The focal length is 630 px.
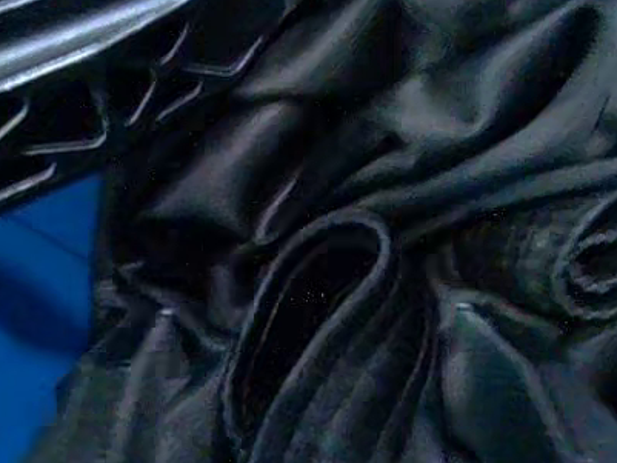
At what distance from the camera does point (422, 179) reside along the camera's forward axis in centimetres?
13.8

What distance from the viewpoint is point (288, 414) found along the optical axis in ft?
0.410

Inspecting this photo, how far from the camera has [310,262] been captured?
5.54 inches

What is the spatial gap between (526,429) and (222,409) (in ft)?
0.242

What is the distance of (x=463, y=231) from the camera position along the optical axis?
0.457 ft

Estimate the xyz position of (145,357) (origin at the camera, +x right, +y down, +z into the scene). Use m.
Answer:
(-0.023, 0.018, 0.086)

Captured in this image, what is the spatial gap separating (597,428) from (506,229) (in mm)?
62

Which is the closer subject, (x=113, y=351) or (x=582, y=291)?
(x=113, y=351)

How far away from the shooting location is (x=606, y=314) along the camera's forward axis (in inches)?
5.40

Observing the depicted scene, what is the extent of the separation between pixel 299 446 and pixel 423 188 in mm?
60

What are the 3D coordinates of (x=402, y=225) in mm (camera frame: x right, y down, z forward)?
(20, -1, 140)

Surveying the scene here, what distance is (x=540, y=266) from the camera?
12.9 cm

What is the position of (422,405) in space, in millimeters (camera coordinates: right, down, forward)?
(22, 34, 124)

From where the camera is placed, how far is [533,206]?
0.136 meters

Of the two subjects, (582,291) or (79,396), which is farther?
(582,291)

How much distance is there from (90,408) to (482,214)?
92mm

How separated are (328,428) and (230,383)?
26mm

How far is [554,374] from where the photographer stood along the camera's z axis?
0.281 feet

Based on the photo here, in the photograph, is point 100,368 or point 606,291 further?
point 606,291

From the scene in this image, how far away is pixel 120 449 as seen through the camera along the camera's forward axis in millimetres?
72

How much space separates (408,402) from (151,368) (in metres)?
0.061
